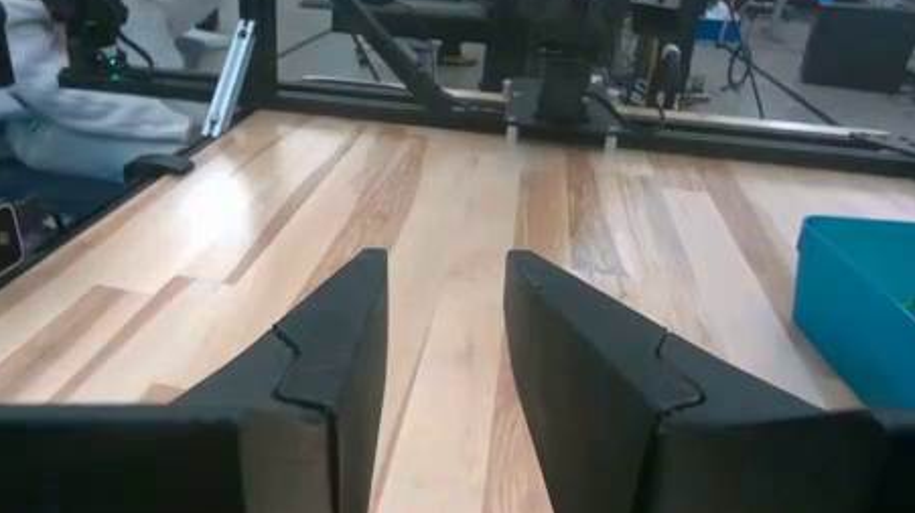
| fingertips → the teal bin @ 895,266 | 44.9 cm |
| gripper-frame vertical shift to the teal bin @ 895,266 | down: 15.6 cm |
